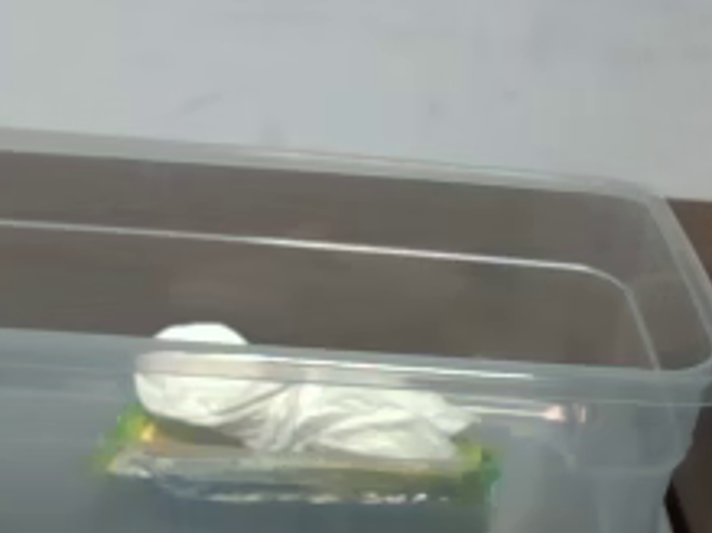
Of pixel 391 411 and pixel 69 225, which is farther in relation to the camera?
pixel 69 225

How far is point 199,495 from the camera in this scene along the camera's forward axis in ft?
0.912

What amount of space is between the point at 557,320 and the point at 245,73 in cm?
27.5

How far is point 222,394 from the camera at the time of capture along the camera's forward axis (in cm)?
26.4

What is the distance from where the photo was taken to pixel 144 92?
59.4 cm

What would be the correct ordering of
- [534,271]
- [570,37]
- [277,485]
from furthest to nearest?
1. [570,37]
2. [534,271]
3. [277,485]

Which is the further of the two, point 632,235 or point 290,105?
point 290,105

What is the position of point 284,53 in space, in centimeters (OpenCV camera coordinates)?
(-3.7, -11.2, 58.1)

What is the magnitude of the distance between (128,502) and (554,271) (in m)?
0.172

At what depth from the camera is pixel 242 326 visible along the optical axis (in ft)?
1.293

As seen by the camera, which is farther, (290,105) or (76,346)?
(290,105)

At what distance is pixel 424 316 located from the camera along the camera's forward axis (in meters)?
0.388

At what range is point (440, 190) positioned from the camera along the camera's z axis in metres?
0.370

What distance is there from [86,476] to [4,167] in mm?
139

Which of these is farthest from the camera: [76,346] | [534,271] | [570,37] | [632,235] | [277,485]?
[570,37]

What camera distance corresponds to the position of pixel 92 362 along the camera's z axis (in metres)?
0.257

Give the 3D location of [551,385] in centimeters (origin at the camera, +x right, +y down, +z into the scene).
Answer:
(4.8, 2.9, 25.6)

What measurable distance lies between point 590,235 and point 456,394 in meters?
0.127

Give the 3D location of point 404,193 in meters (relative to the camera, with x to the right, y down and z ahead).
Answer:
(0.018, -0.025, 0.372)

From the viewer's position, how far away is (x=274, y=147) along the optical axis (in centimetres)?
60.4

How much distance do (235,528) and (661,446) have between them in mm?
116

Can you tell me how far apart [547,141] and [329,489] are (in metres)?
0.364

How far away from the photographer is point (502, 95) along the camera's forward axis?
587mm
